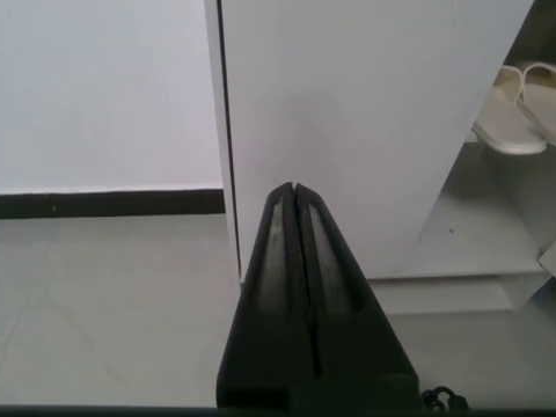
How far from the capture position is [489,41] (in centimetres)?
26.1

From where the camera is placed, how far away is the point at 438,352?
549 millimetres

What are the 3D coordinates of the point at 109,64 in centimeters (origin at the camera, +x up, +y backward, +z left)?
(18.8, -47.9, 22.1)

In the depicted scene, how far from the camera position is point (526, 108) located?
41.4 centimetres

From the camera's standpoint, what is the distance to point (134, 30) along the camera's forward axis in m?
0.45

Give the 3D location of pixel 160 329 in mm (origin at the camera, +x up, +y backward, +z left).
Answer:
(-178, -543, 174)

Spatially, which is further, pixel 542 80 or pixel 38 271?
pixel 38 271

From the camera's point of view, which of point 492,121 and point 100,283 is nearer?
point 492,121

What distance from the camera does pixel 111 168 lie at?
1.949 ft

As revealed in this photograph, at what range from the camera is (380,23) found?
0.25m

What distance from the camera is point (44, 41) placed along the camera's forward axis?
453 mm

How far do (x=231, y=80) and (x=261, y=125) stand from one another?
44 millimetres

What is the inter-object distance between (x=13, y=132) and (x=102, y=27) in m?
0.23

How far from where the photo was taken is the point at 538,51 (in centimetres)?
50.7

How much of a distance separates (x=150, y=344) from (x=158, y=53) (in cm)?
39.9

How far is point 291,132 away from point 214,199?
36.3 centimetres

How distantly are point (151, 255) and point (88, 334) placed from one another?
0.492ft

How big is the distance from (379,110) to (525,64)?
262mm

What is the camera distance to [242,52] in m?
0.25

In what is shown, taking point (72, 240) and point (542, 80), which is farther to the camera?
point (72, 240)

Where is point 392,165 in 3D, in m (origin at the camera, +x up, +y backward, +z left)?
(0.039, -0.338, -0.100)
